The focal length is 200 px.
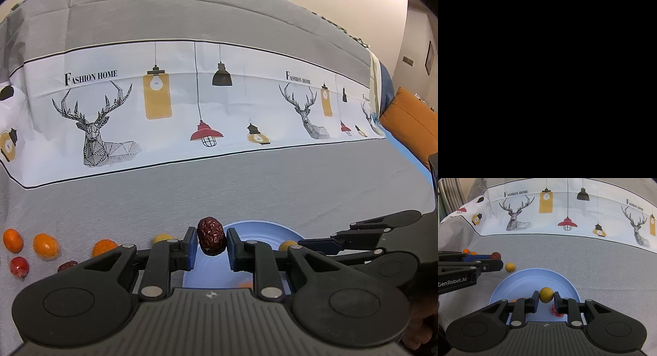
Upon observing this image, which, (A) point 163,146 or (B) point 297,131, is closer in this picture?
(A) point 163,146

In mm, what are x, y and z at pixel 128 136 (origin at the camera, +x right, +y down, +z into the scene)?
(-185, -100, 409)

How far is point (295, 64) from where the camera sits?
1.843 ft

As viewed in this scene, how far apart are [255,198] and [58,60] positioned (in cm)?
52.4

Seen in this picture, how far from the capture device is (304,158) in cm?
48.9

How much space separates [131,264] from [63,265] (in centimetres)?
20.1

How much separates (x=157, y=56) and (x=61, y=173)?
0.335 m

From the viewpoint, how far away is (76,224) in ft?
0.840

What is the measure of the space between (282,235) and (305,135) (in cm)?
41.6

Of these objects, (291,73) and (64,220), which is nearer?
(64,220)

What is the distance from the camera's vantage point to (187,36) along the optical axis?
0.410m

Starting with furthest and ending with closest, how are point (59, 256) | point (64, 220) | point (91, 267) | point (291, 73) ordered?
point (291, 73)
point (64, 220)
point (59, 256)
point (91, 267)

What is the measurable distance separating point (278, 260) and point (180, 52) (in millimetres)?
495

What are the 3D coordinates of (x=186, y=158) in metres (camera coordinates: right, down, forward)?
(-0.055, -0.048, 0.412)

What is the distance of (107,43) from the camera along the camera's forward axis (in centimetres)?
33.8

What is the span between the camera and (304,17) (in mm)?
505

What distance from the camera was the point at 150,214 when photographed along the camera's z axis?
0.300 metres

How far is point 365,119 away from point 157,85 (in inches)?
40.49

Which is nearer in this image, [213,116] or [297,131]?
[213,116]

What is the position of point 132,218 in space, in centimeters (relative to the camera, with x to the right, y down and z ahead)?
(-12.3, 5.4, 28.8)

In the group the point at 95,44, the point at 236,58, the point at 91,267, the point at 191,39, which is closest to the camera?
the point at 91,267

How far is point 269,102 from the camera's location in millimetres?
551

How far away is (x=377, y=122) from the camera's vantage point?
0.946 metres
